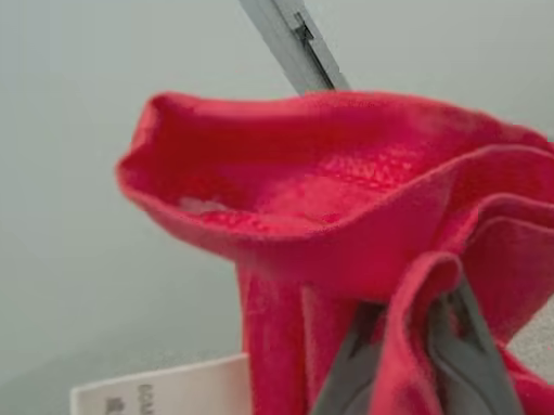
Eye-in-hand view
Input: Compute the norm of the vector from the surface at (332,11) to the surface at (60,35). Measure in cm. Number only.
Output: 34.2
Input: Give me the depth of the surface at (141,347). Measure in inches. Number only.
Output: 20.1
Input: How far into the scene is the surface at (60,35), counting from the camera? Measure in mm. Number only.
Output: 749
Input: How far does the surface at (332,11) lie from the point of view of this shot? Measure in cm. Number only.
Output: 65.4
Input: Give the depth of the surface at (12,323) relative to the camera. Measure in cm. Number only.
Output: 108.0
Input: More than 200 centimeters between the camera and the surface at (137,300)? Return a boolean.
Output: false
